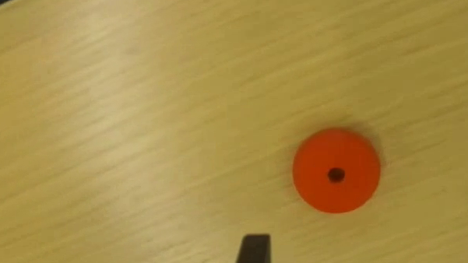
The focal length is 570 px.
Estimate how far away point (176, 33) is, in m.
0.230
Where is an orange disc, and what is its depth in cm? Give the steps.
Pixel: (337, 166)
Edge pixels: (293, 170), (379, 170)
Size in the image = 379 - 293 = 86 px
Physical size: about 3.6 cm
Distance from the camera = focal length * physical size / size in the image = 570 * 3.6 / 86 = 23.9 cm
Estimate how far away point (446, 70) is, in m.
0.236
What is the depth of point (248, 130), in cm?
24.5
